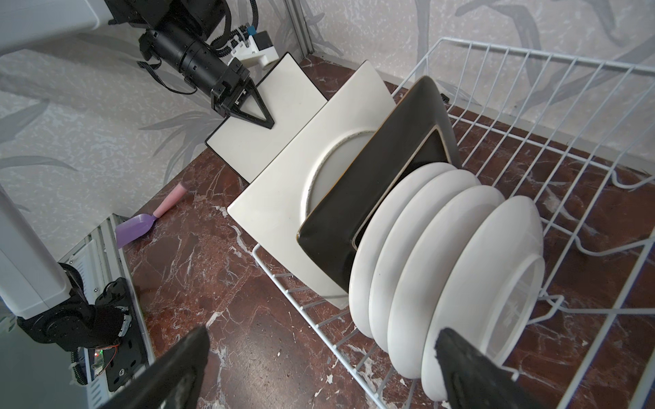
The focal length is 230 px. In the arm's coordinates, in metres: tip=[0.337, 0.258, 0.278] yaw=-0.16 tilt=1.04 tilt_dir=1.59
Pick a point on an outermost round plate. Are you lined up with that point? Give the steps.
Outermost round plate: pixel (390, 209)
Going straight down, the gripper lands at: (374, 350)
Error right in the image ≈ 0.042 m
Error up in the image ≈ 0.095 m
Image right, in the arm's axes = (cos(yaw), sin(yaw)) = (cos(-0.16), sin(-0.16)) = (0.987, -0.159)
Image up, in the arm's axes = (-sin(yaw), cos(yaw)) = (0.159, 0.987)
Move = error right * image right + error up * image up = 0.042 * (0.987, -0.159) + 0.095 * (0.159, 0.987) = (0.057, 0.087) m
New position = tip + move = (0.337, 0.258) + (0.057, 0.087) = (0.394, 0.345) m
Distance to move = sqrt(0.057^2 + 0.087^2) = 0.104 m
Lined up (within 0.02 m)? 0.104 >= 0.02, so no
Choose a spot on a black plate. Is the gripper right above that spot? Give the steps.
Black plate: pixel (412, 141)
Going straight down, the gripper lands at: (374, 350)
Error right in the image ≈ 0.073 m
Error up in the image ≈ 0.152 m
Image right, in the arm's axes = (cos(yaw), sin(yaw)) = (cos(-0.16), sin(-0.16)) = (0.987, -0.159)
Image up, in the arm's axes = (-sin(yaw), cos(yaw)) = (0.159, 0.987)
Move = error right * image right + error up * image up = 0.073 * (0.987, -0.159) + 0.152 * (0.159, 0.987) = (0.096, 0.138) m
New position = tip + move = (0.337, 0.258) + (0.096, 0.138) = (0.433, 0.396) m
Distance to move = sqrt(0.096^2 + 0.138^2) = 0.168 m
Lined up (within 0.02 m)? 0.168 >= 0.02, so no
